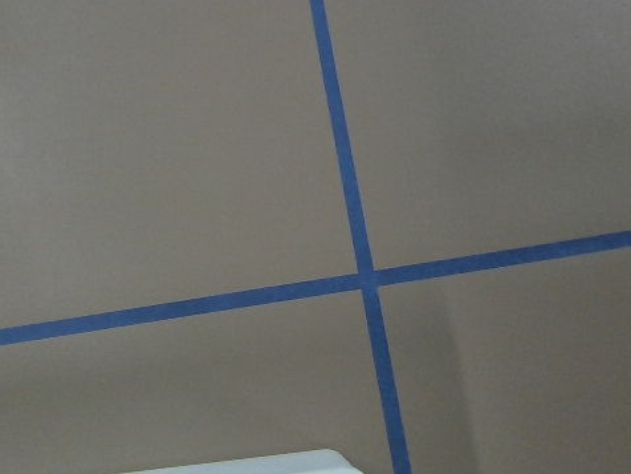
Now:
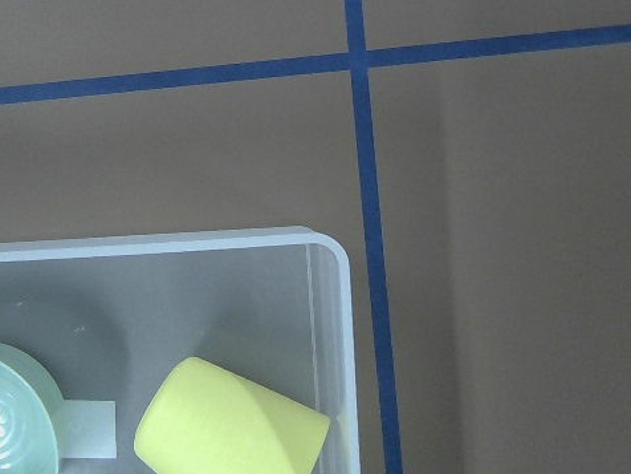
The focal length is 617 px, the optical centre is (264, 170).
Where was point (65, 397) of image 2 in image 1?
out of view
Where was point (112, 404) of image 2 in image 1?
out of view
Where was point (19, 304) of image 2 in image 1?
out of view
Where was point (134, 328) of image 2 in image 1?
out of view
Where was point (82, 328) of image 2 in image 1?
out of view
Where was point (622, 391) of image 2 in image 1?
out of view
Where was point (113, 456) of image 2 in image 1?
out of view
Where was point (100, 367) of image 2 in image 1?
out of view
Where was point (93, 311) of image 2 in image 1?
out of view
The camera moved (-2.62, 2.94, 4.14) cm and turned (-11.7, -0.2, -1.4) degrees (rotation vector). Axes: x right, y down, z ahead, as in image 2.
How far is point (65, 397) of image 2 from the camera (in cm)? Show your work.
Same point in image 1: out of view, so can't triangulate
Depth by eye ≈ 36.2 cm
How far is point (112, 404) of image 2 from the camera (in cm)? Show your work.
Same point in image 1: out of view, so can't triangulate
Depth by eye ≈ 36.0 cm
